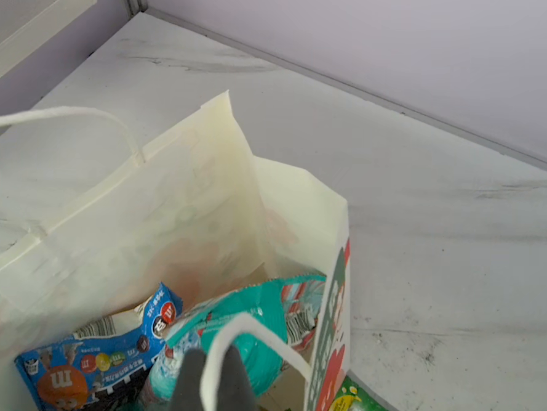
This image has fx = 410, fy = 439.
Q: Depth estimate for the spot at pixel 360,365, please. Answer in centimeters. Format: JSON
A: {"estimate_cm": 44.1}
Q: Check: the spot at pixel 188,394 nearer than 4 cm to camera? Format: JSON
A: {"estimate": false}
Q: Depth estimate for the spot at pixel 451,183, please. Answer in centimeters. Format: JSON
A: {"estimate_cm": 53.7}
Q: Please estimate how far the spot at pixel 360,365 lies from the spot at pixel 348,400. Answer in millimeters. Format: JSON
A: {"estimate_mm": 36}
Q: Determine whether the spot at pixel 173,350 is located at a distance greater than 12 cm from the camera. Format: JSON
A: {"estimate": true}
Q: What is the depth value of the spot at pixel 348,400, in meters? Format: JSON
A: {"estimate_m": 0.417}
